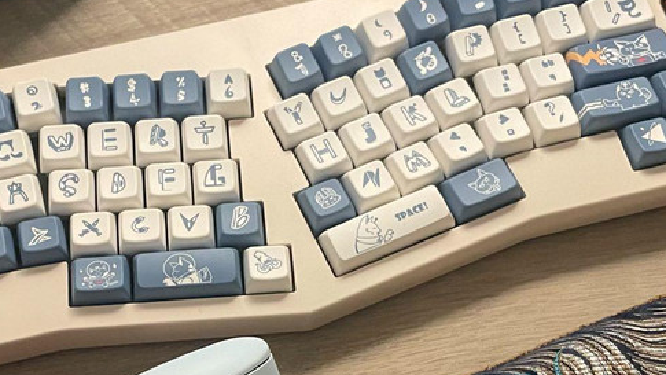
<question>Give me the range from the camera to the ergonomic split keyboard. I need it in millimeters. Roughly is fine.</question>
<answer>544 mm.</answer>
<question>For the spacebar key near (386, 231) and the spot at (238, 364), which is farther from the camera?</question>
<answer>The spacebar key near (386, 231).</answer>
<question>Estimate the camera's range to the spot at (441, 95). I need it in millimeters. Roughly is fine.</question>
<answer>543 mm.</answer>
<question>I'd like the distance from the camera to the spot at (512, 212). I need it in millimeters. Roughly is fine.</question>
<answer>534 mm.</answer>
<question>I'd like the distance from the camera to the spot at (478, 357). I need it in millimeters. Roughly is fine.</question>
<answer>531 mm.</answer>
